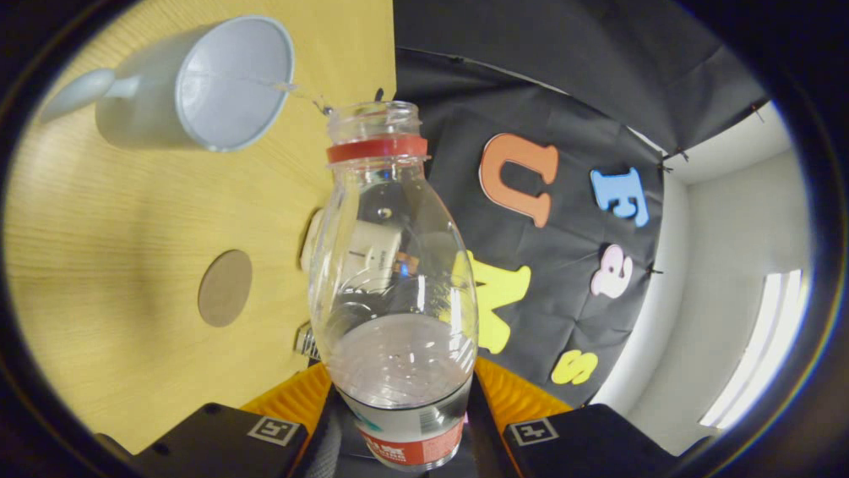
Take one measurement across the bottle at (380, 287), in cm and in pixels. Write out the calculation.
Real size ≈ 5.7 cm
Opposite edges: (308, 294), (473, 279)
Apparent size = √((473 − 308)² + (294 − 279)²) = 166 px
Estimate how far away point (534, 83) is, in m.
0.790
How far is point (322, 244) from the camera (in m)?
0.088
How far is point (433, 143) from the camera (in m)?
0.798
